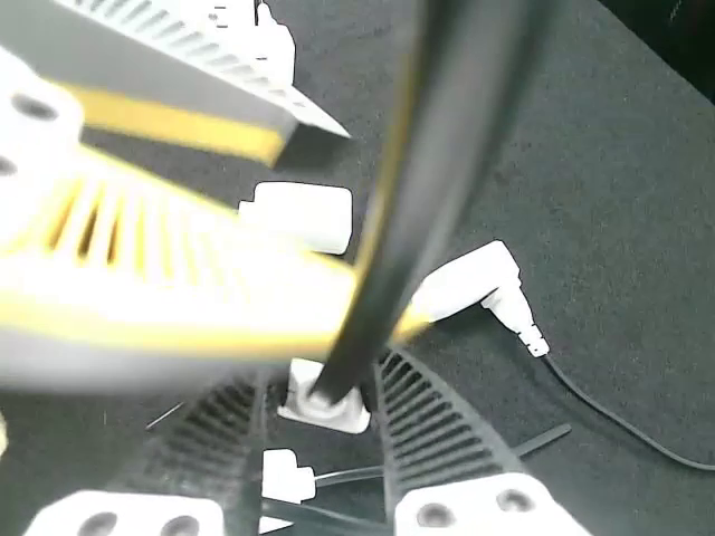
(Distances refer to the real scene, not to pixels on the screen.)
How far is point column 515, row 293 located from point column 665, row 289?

around 10.1cm

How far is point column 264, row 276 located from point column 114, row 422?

around 17.7cm

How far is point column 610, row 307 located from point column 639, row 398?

around 4.9cm

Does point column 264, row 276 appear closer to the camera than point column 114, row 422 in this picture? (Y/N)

Y

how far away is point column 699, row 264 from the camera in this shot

around 30.7cm

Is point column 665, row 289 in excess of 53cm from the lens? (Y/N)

N

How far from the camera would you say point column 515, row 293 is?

around 26.3cm

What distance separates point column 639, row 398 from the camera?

around 26.3cm

